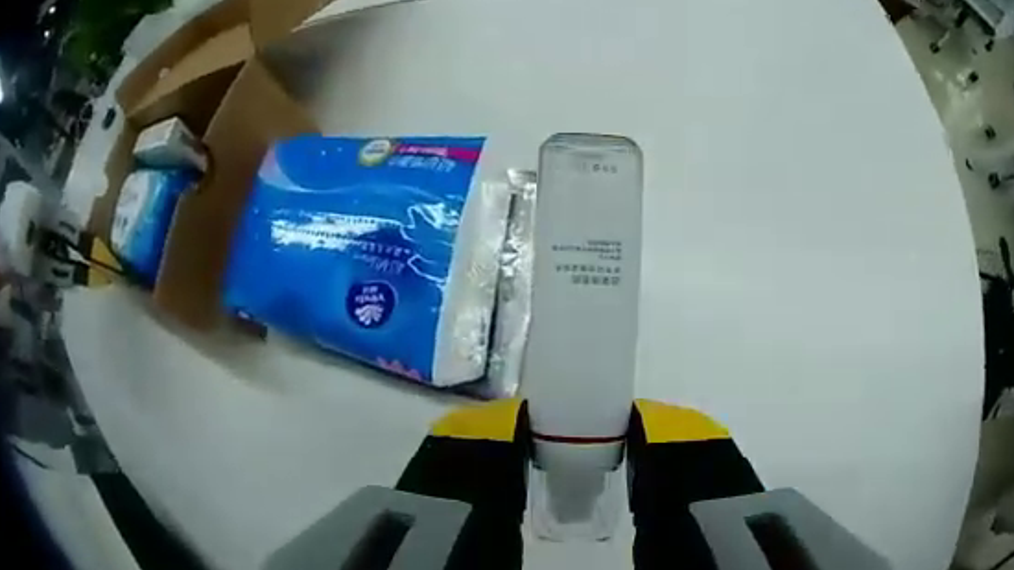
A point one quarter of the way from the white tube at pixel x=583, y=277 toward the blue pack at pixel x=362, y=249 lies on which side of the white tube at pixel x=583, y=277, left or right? left
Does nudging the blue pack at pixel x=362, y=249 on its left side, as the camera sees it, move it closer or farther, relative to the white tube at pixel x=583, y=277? closer
